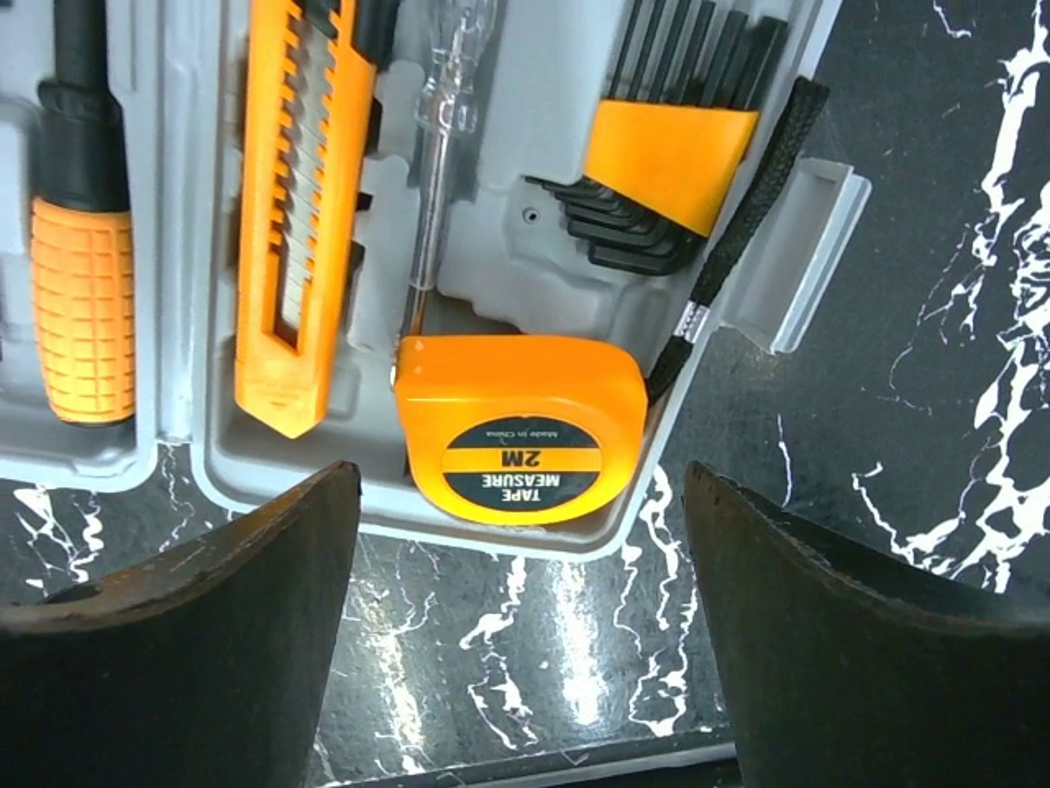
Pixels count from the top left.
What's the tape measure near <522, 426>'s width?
Roughly 56 millimeters
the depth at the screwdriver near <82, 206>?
Roughly 136 millimeters
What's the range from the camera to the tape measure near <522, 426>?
Roughly 154 millimeters
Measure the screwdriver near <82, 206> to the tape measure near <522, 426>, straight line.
Roughly 107 millimeters
